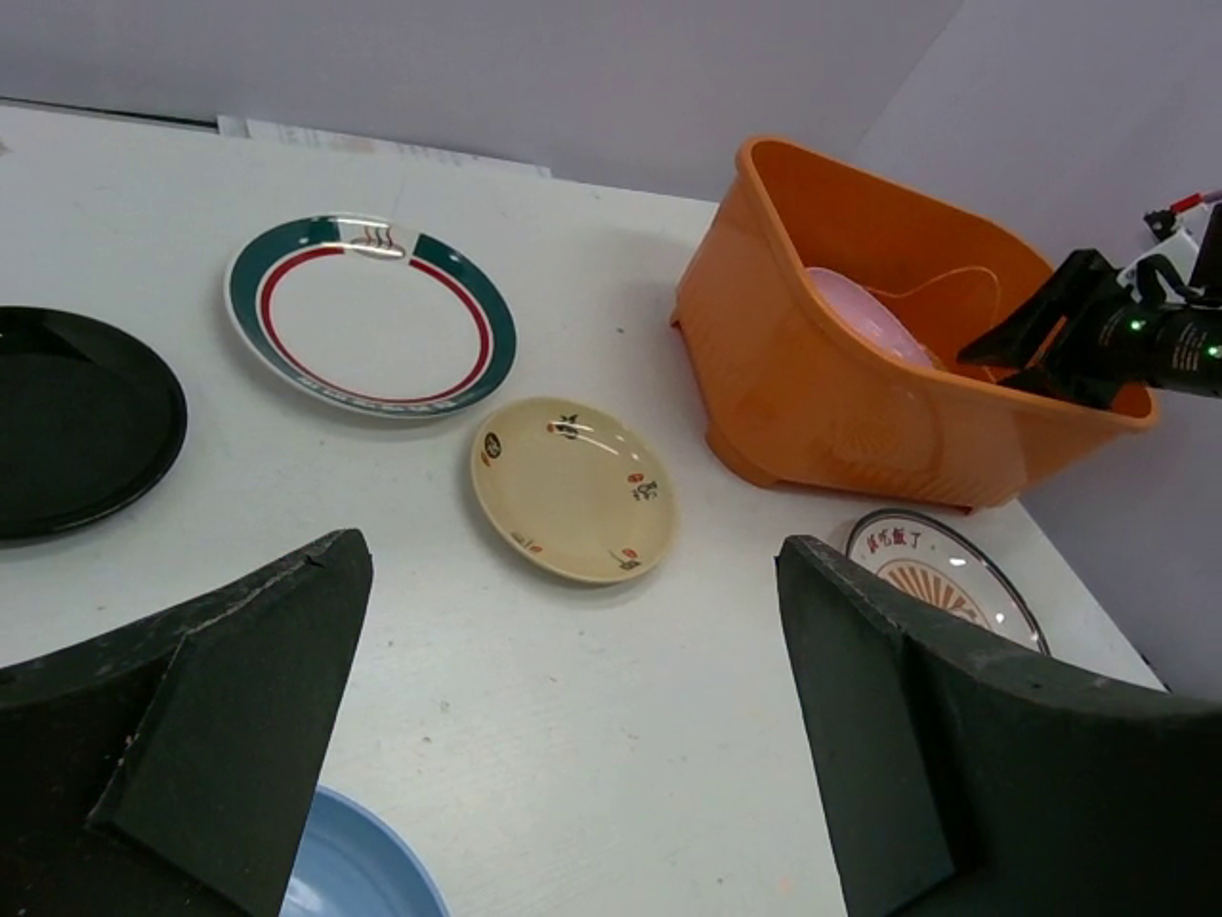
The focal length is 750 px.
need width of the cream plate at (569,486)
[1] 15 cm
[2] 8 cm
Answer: 1
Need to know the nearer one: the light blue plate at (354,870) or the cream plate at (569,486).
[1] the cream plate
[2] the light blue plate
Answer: 2
